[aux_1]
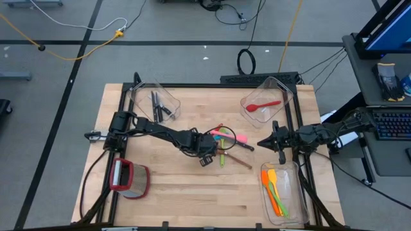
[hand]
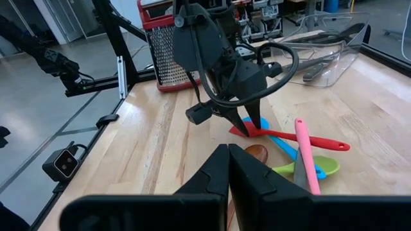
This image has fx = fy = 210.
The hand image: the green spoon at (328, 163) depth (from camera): 0.30 m
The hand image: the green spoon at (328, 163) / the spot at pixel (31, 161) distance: 2.75 m
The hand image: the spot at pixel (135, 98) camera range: 0.67 m
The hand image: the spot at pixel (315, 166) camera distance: 0.29 m
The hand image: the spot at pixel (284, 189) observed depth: 0.06 m
